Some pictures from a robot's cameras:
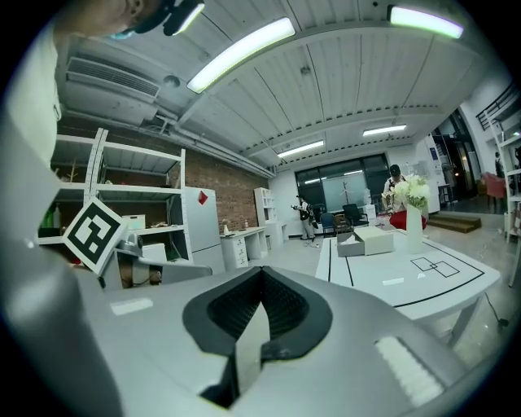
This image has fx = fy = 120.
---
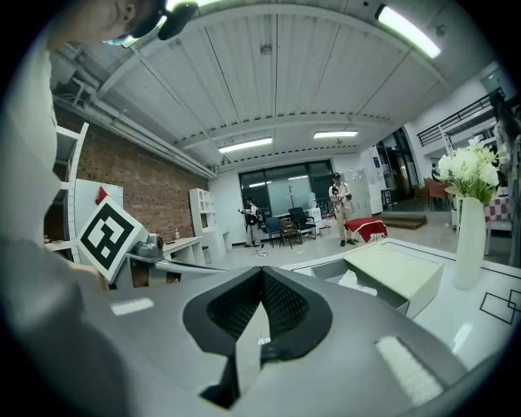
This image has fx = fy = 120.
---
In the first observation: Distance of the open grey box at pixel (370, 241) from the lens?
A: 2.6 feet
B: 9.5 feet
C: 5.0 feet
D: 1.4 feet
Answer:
D
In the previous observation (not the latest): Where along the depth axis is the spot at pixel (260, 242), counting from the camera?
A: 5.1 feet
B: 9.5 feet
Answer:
B
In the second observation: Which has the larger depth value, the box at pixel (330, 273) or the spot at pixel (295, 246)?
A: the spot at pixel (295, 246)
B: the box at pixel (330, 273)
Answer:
A
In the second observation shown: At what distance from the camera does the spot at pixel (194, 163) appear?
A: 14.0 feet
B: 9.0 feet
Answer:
B
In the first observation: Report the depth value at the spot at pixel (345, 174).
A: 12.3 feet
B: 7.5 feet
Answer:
A
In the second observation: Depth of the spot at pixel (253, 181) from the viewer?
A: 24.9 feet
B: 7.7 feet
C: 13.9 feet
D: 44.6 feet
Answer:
C
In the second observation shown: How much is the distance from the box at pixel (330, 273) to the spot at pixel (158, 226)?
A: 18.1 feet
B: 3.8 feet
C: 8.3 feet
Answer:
C
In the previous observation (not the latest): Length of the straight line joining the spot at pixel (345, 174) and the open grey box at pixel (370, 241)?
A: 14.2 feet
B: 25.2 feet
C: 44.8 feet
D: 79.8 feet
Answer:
A
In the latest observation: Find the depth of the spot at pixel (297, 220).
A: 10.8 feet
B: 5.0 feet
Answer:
A
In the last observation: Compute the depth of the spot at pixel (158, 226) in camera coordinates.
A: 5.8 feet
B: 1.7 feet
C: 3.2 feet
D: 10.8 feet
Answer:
A
